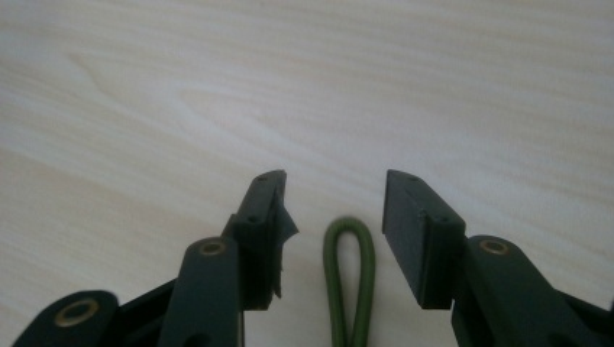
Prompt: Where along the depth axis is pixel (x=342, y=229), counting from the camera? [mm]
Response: Looks like 161 mm.

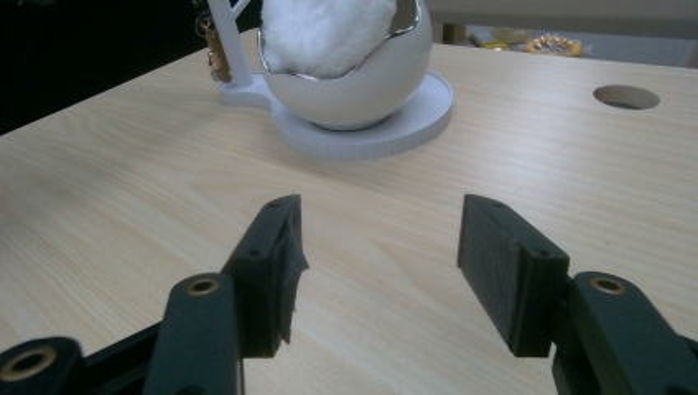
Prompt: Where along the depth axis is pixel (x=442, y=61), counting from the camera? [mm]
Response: Looks like 420 mm.

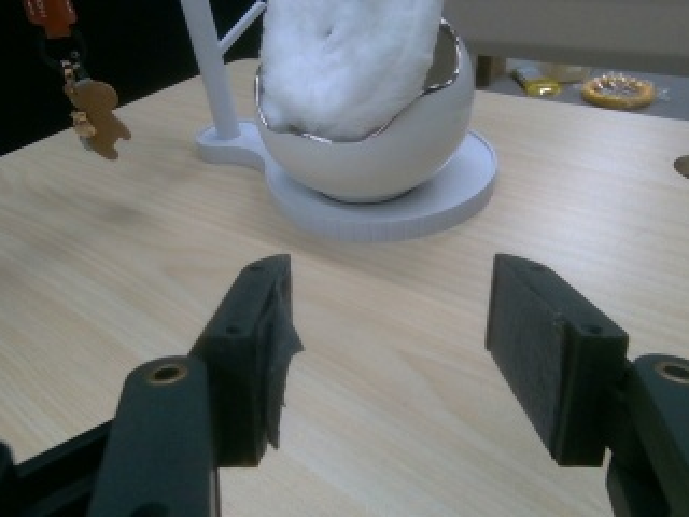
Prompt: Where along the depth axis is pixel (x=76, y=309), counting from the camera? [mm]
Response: Looks like 269 mm.

